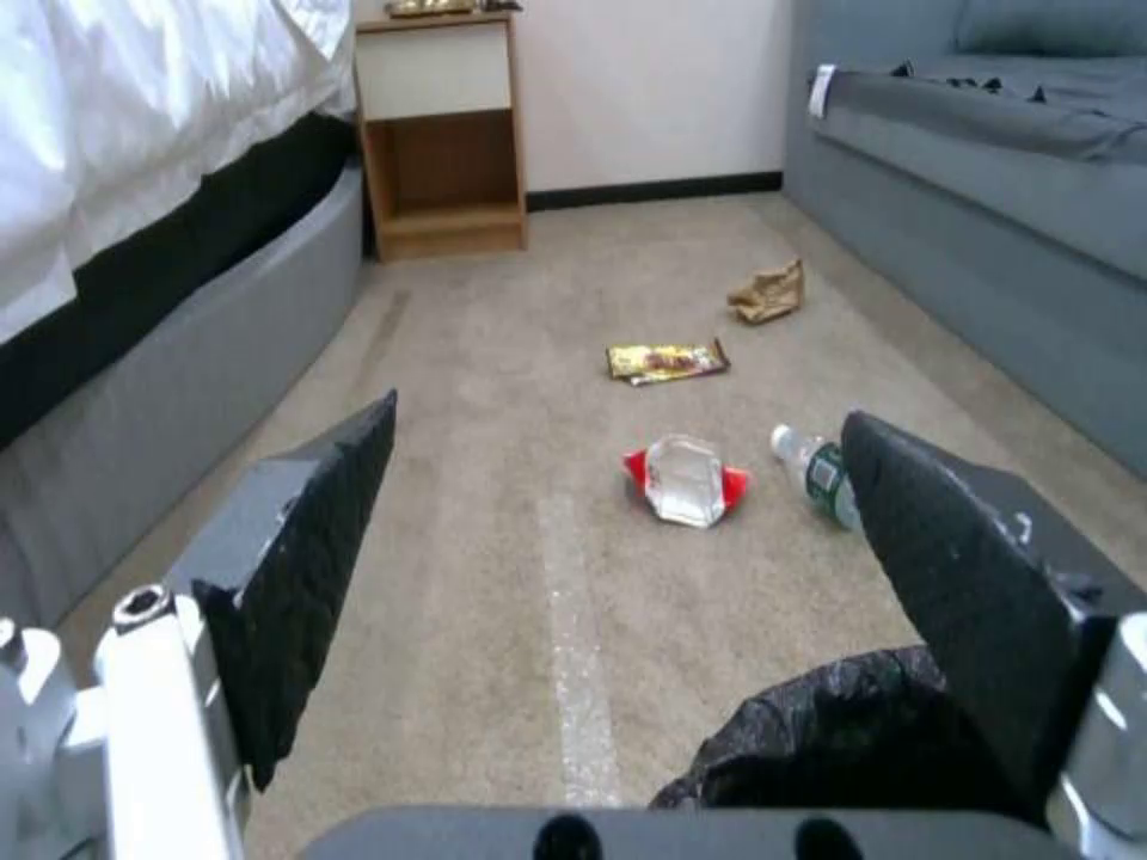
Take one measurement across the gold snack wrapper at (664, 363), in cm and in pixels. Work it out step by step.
True span ≈ 20.9 cm
Opposite edges: (609, 368), (727, 358)
Apparent span = √((727 − 609)² + (368 − 358)²) = 118 px
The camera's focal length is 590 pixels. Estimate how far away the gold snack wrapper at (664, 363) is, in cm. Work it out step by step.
Depth = focal length × true span ÷ apparent span = 590 × 20.9 ÷ 118 = 104.5 cm
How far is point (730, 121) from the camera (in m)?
1.786
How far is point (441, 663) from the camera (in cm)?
58.7
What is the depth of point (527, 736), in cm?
52.3
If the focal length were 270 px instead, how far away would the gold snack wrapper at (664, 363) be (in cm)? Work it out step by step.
Depth = focal length × true span ÷ apparent span = 270 × 20.9 ÷ 118 = 47.8 cm
